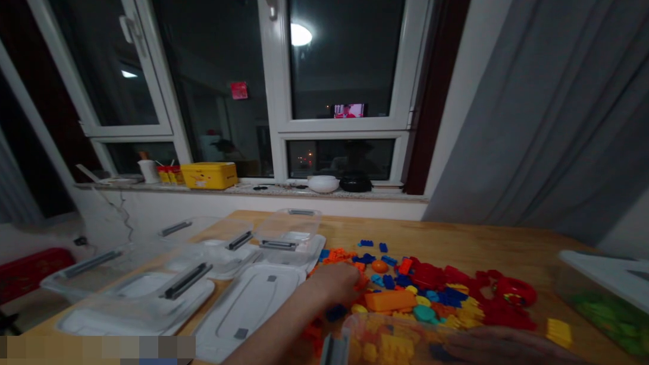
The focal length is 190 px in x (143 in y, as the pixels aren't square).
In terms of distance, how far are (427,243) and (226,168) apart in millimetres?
928

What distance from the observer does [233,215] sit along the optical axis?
822 mm

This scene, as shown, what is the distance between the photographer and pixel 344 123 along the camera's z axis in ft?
2.816

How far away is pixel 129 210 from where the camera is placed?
99.6 centimetres

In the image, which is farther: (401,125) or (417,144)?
(401,125)

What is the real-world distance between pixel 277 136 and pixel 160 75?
666mm

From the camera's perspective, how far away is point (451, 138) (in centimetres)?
70.9

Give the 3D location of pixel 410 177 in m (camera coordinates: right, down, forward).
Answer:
(0.348, -0.025, 0.807)

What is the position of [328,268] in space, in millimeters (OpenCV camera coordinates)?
(5, 211, 340)

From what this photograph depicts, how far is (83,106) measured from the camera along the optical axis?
3.335ft

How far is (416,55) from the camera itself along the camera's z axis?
0.761 metres

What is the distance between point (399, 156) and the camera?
90.2 centimetres

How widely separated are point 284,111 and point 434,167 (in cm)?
70.1

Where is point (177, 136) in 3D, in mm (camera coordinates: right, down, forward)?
(-772, -324, 965)

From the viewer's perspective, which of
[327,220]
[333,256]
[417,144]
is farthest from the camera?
[327,220]

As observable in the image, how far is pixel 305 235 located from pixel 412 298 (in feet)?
1.220

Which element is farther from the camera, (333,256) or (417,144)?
(417,144)

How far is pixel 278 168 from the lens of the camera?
0.979 metres

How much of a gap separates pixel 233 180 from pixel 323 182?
48.5 cm

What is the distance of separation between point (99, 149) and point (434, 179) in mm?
1807

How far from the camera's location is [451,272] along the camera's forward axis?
487mm

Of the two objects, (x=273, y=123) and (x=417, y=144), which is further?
(x=273, y=123)

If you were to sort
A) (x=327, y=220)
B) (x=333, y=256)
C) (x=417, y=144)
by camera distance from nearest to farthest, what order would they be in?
(x=333, y=256) < (x=417, y=144) < (x=327, y=220)
